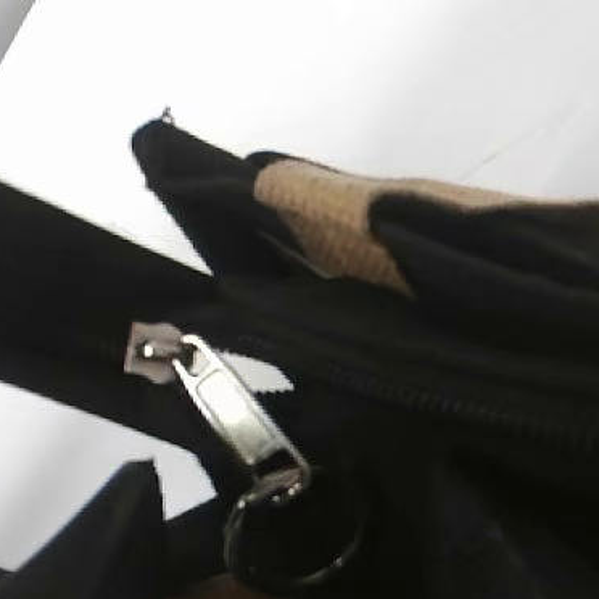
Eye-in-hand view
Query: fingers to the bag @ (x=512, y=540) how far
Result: The fingertips are 39 mm from the bag.
